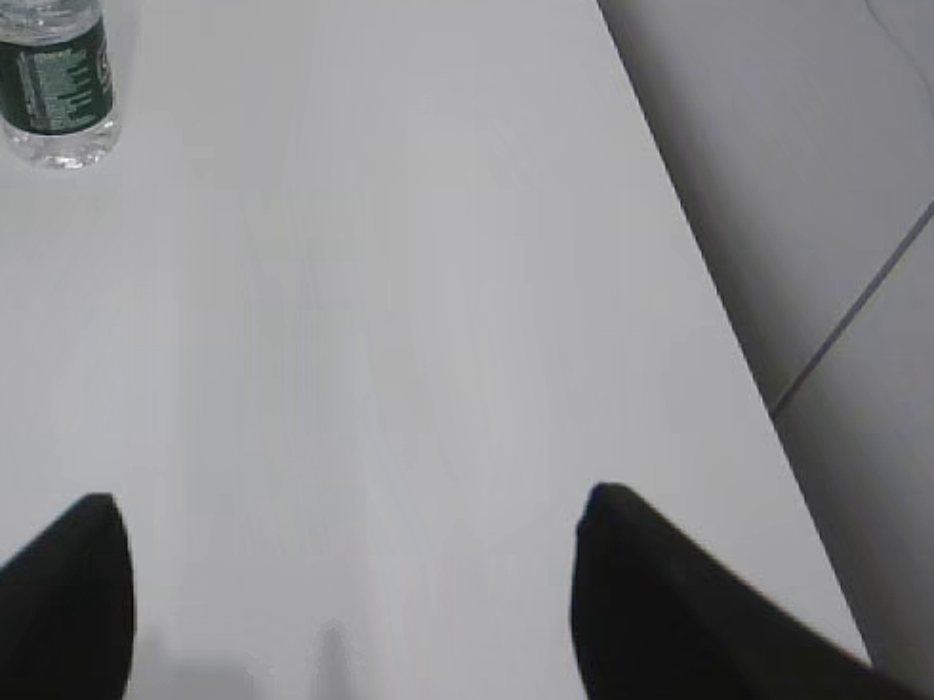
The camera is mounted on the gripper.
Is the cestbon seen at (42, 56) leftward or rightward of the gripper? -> left
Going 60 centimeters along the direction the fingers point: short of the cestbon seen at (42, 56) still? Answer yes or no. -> no
